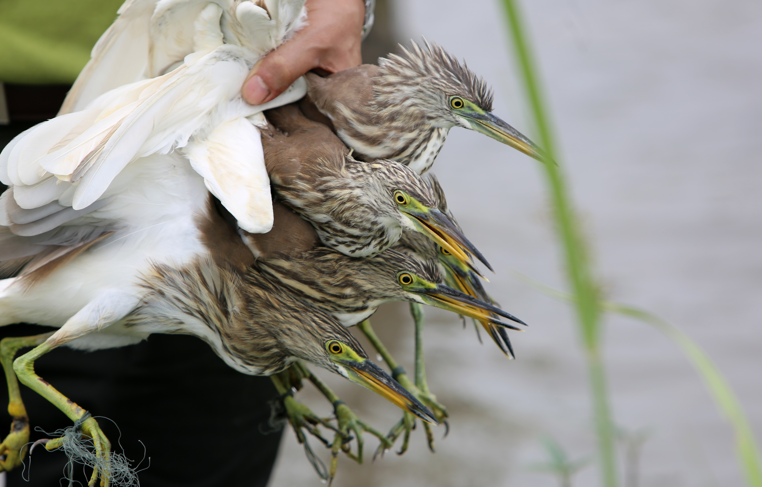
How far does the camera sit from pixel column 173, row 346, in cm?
64.8 cm, roughly.
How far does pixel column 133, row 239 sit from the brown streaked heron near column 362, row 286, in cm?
Just about 13.0 cm.
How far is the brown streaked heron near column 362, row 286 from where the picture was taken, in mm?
Somewhere near 572 mm.
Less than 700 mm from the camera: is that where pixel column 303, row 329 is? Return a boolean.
true
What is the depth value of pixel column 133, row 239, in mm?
Pixel column 133, row 239 sits about 557 mm away.
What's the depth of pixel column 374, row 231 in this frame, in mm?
576 mm or so.
